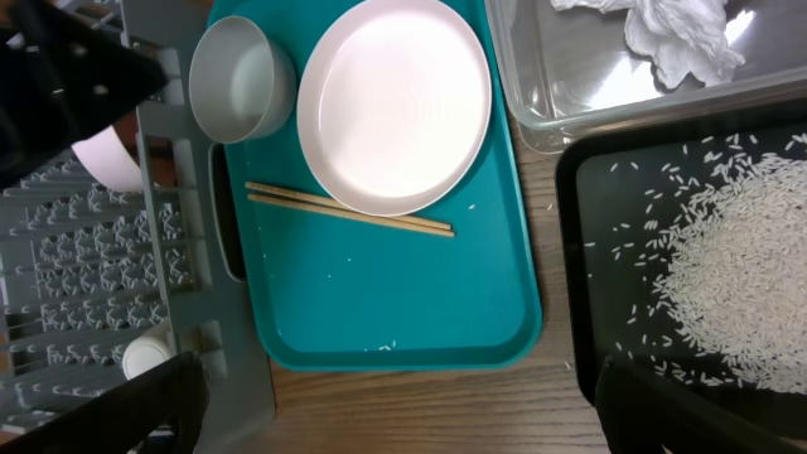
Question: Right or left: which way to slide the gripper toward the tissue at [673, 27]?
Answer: Right.

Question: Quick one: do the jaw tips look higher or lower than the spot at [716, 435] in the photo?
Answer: Higher.

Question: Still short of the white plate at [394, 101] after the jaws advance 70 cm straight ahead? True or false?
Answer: False.

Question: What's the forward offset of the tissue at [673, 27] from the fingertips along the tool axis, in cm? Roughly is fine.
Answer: Around 18 cm.

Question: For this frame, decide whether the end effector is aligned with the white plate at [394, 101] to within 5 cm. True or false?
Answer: True.

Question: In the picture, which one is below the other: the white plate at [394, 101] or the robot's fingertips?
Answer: The robot's fingertips.

